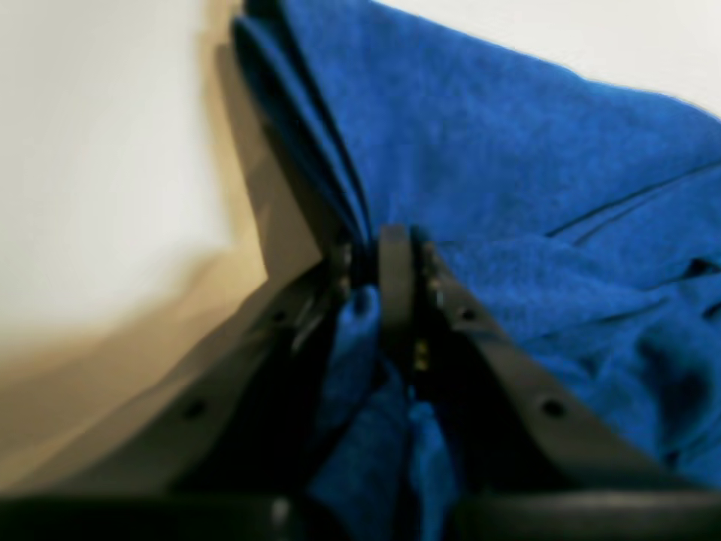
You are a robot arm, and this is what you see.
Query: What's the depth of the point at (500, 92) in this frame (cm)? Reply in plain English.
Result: Approximately 14.4 centimetres.
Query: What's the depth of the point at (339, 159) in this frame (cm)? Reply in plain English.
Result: Approximately 11.7 centimetres.
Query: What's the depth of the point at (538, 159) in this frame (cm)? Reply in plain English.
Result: Approximately 14.3 centimetres.
